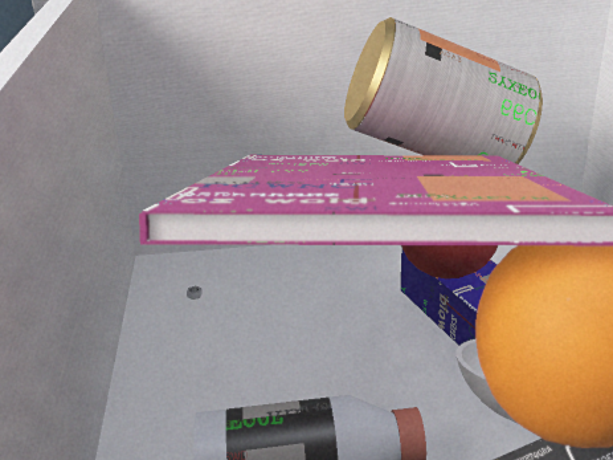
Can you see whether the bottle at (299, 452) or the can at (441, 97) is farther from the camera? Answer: can
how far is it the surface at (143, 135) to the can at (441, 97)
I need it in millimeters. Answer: 236
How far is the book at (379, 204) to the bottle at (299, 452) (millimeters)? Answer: 168
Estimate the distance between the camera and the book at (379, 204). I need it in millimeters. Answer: 242
